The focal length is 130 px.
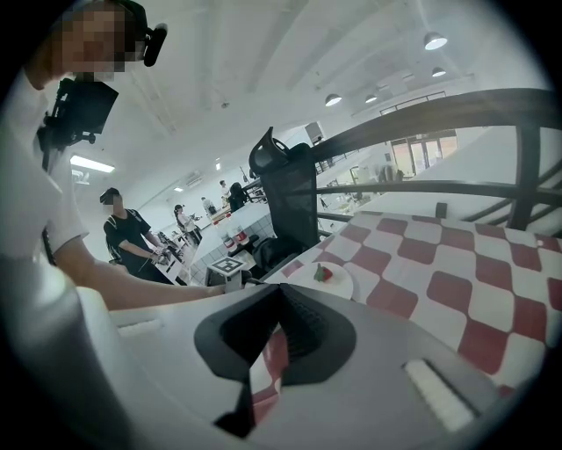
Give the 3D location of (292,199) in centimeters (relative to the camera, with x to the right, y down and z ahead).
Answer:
(5.4, -11.6, 67.9)

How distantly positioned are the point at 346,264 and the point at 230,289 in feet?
0.925

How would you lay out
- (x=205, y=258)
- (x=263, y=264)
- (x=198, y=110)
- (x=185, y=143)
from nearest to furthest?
(x=263, y=264) < (x=205, y=258) < (x=198, y=110) < (x=185, y=143)

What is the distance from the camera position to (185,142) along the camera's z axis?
316.0cm

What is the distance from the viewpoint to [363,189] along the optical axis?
0.527 meters

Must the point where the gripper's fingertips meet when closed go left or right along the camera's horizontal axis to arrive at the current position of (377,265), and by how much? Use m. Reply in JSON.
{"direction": "right", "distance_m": 0.230}

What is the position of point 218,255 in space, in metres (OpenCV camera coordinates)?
(-0.481, 0.254, 0.926)

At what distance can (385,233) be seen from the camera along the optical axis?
12.95 inches

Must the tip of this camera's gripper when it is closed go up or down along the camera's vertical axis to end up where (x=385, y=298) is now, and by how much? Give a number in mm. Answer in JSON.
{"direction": "down", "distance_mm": 94}

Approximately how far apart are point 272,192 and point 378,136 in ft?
2.094

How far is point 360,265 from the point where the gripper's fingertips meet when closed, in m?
0.278

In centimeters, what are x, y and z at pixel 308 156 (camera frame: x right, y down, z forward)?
(10.1, -24.7, 47.4)

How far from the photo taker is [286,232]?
828 mm

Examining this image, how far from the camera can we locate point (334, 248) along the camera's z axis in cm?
39.5

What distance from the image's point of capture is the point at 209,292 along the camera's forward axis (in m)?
0.227

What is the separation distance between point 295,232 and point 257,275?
42.0 centimetres

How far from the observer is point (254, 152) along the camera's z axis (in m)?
0.751

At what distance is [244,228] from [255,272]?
341 millimetres

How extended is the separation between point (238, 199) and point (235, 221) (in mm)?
1696

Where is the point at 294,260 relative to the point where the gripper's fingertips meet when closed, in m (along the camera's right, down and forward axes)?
(0.049, 0.080, 0.335)

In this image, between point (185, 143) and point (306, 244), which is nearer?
point (306, 244)

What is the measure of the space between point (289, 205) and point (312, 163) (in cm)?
29.0

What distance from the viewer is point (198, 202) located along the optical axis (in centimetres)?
452.0

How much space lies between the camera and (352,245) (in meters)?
0.363

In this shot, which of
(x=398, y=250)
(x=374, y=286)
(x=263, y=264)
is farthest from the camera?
(x=263, y=264)

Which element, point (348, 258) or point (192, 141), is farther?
point (192, 141)

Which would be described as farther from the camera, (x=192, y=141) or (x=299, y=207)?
(x=192, y=141)
